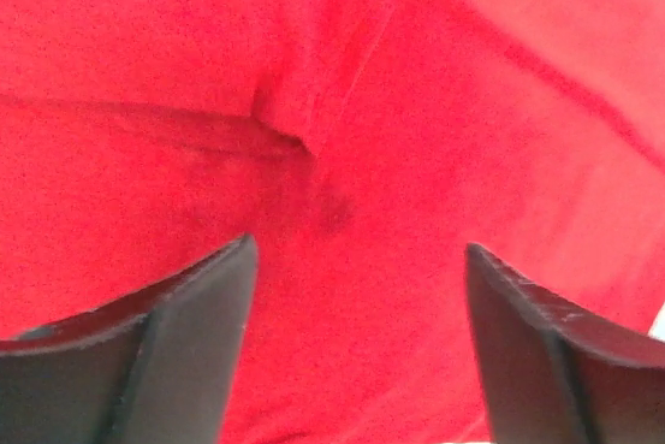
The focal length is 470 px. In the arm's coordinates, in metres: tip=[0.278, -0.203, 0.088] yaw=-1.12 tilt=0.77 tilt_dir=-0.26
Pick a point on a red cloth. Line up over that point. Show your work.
Red cloth: at (372, 89)
Where the gripper would land: (275, 189)
Error right in the image ≈ 0.048 m
Error up in the image ≈ 0.042 m
Image right, in the arm's axes = (cos(yaw), sin(yaw)) = (cos(-1.12), sin(-1.12)) = (0.436, -0.900)
Image up, in the arm's axes = (-sin(yaw), cos(yaw)) = (0.900, 0.436)
Move = error right × image right + error up × image up = 0.048 × (0.436, -0.900) + 0.042 × (0.900, 0.436) = (0.059, -0.025) m
Target = tip + move = (0.278, -0.203) + (0.059, -0.025) = (0.337, -0.228) m
Length of the move = √(0.059² + (-0.025)²) = 0.064 m
Lined up to begin with (within 0.02 m)? 0.064 ≥ 0.02, so no
